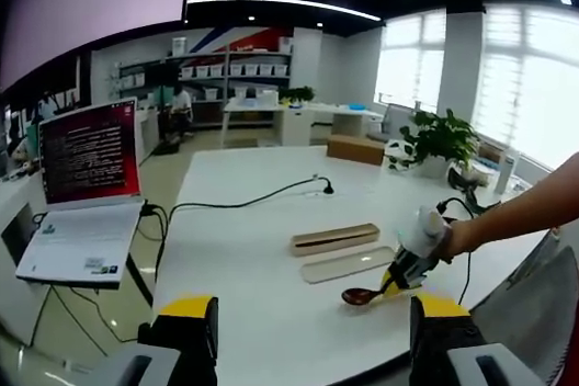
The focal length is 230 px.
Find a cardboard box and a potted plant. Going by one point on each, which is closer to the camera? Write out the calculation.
Cardboard box: pixel (345, 147), depth ~ 120.1 cm
Potted plant: pixel (443, 140), depth ~ 104.3 cm
Comparison: 104.3 < 120.1
Closer to the camera: potted plant
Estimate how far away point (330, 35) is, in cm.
540.2
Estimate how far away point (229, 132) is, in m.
4.65
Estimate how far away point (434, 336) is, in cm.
7.0
